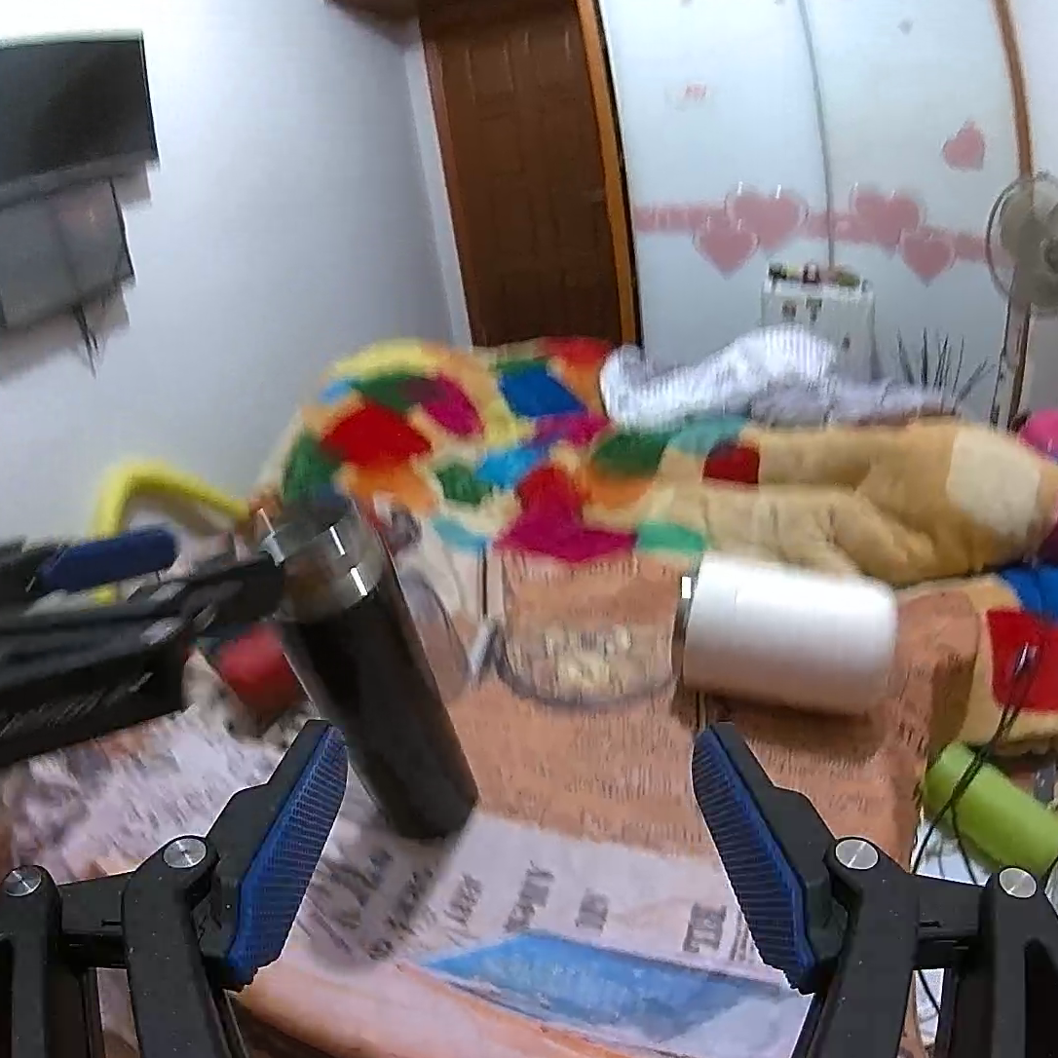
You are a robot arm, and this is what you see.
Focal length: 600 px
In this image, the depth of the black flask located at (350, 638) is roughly 0.245 m.
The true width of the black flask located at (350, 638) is 0.058 m.
